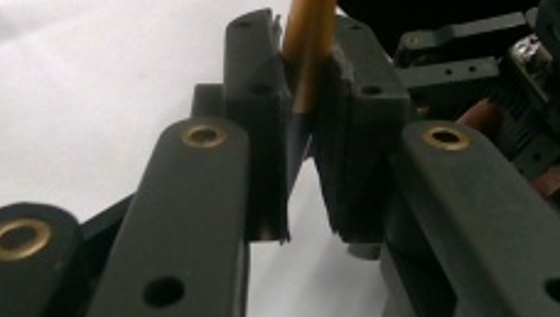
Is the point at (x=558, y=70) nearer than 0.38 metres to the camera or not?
Yes.
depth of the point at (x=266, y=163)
0.088 metres.
